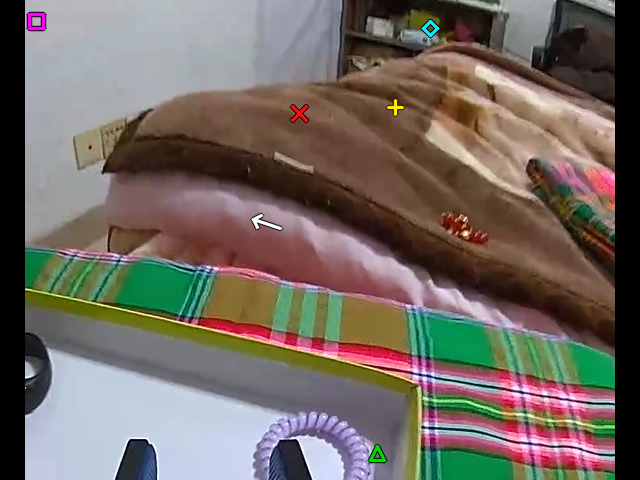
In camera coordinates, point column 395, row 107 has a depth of sixty-five centimetres.
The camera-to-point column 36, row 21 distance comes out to eighty-eight centimetres.
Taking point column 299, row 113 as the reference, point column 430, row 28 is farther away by one hundred fifty-seven centimetres.
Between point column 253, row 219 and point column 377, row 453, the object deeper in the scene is point column 253, row 219.
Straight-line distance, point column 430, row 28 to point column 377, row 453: two hundred twenty-four centimetres.
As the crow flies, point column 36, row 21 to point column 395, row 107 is seventy-nine centimetres.
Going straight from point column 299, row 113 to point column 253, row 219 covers seventeen centimetres.
